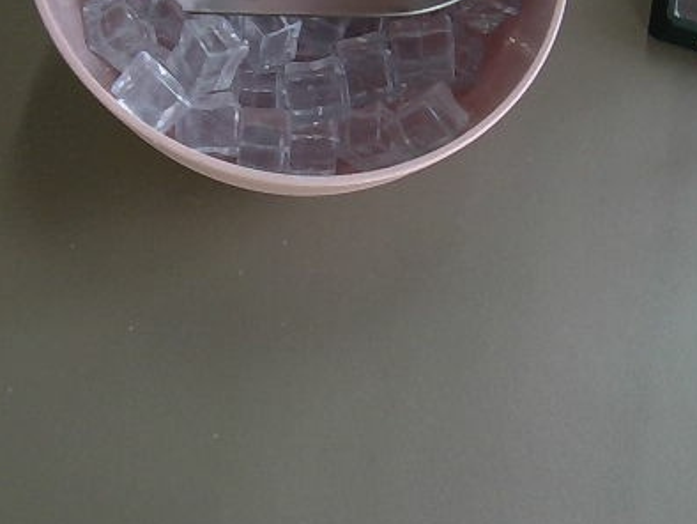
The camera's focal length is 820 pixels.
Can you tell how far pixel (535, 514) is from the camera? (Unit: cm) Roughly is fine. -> 35 cm
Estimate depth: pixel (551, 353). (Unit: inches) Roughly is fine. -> 15 in
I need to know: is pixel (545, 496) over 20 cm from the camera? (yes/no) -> yes
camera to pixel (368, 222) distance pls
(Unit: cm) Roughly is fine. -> 37 cm
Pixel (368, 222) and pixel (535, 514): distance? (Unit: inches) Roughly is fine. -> 6 in
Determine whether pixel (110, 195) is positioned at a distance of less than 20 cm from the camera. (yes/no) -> no
